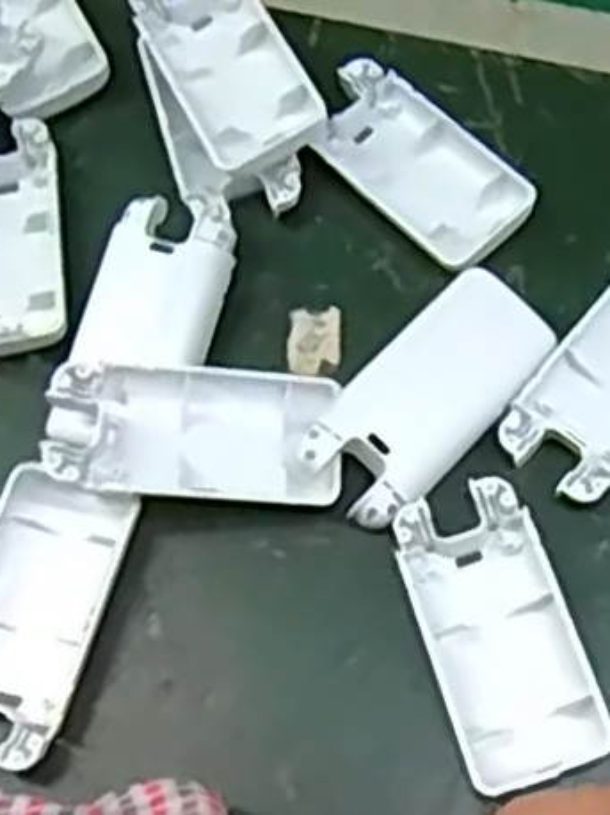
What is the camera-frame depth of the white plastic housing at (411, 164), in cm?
45.2
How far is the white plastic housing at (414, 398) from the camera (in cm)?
40.9
